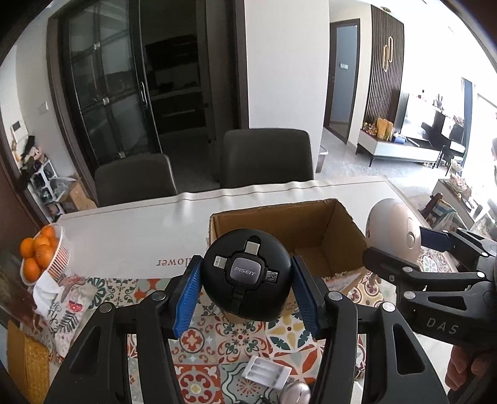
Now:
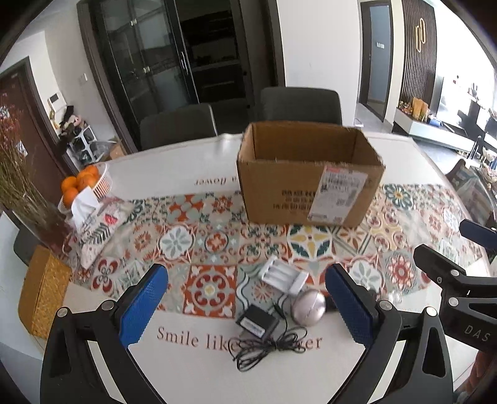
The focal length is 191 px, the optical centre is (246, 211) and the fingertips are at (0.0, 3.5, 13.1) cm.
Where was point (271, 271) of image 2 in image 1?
[254, 369]
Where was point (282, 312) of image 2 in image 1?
[269, 401]
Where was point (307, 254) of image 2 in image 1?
[287, 347]
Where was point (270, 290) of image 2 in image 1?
[255, 385]
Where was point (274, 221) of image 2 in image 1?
[249, 318]
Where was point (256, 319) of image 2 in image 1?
out of view
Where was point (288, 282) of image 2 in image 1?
[272, 377]
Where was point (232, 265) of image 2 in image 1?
[213, 365]
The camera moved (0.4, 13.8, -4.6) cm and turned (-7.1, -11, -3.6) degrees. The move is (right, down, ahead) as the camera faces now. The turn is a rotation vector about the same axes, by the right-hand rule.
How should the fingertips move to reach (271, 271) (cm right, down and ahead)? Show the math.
In image 1: (254, 369)
Lens distortion: too large to triangulate
Depth: about 31.9 cm
Right of the camera: about 4.5 cm
Down from the camera: about 10.4 cm
From the fingertips = (right, down, depth) - fingertips = (4.5, 10.4, 31.9) - (0.0, 3.5, 13.1) = (4.5, 6.9, 18.8) cm
If I closed now, would that point be between the fingertips? no
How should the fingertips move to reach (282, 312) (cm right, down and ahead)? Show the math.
In image 1: (269, 401)
Lens distortion: too large to triangulate
Depth: about 26.9 cm
Right of the camera: about 5.7 cm
Down from the camera: about 15.9 cm
From the fingertips = (right, down, depth) - fingertips = (5.7, 15.9, 26.9) - (0.0, 3.5, 13.1) = (5.7, 12.4, 13.8) cm
If I closed now, would that point be between the fingertips? no
